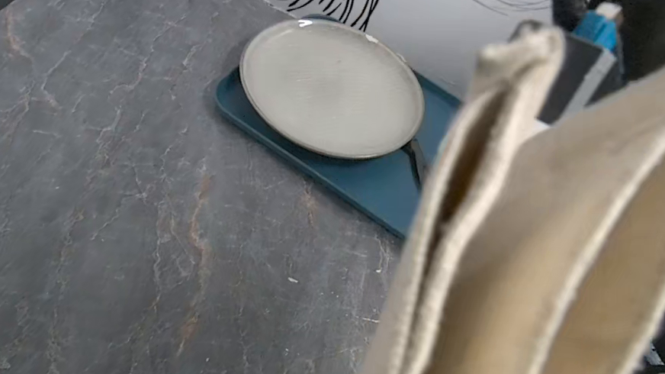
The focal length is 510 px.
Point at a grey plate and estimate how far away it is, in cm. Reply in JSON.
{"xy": [329, 87], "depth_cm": 57.4}
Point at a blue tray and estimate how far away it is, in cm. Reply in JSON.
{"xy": [375, 185], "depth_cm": 52.7}
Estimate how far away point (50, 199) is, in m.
0.431
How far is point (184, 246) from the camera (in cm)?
44.1
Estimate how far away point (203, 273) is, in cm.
43.2
